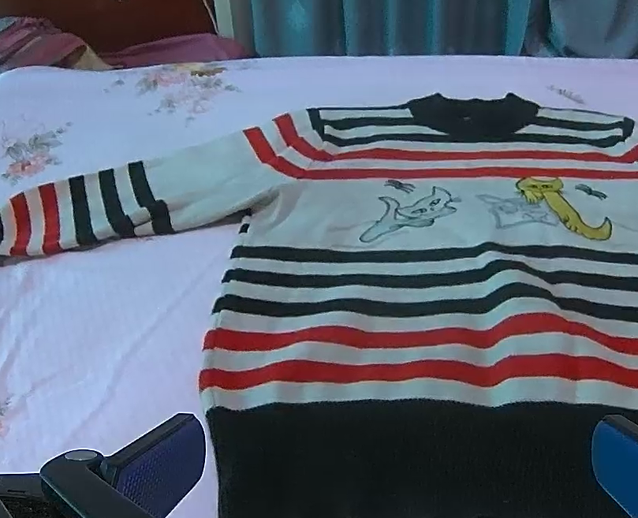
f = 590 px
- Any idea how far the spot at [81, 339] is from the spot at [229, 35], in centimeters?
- Around 163.1 centimeters
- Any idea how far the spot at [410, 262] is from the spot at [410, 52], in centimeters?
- Around 148.6 centimeters
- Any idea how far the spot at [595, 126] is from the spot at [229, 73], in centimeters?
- Around 51.2 centimeters
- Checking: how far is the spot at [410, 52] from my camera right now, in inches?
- Around 70.0 inches
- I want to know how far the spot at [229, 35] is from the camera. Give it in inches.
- Around 72.6 inches
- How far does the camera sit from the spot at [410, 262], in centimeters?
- Around 46.2 centimeters
